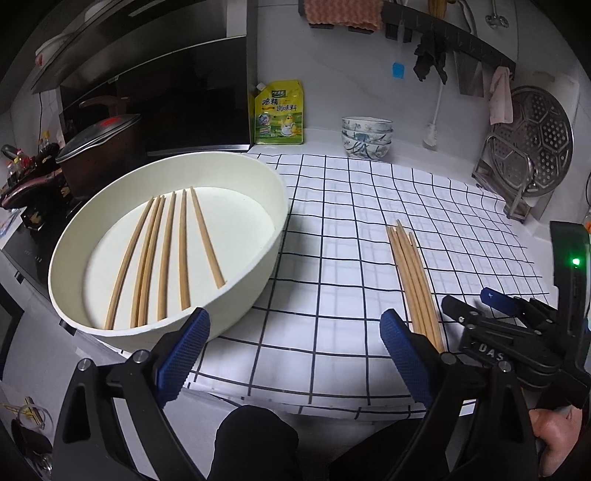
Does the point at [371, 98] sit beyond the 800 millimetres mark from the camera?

No.

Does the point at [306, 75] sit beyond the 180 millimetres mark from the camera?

Yes.

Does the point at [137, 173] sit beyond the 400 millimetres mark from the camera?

No.

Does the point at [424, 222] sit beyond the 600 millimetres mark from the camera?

No.

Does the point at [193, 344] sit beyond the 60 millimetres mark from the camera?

Yes.

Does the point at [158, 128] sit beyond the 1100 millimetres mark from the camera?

No.

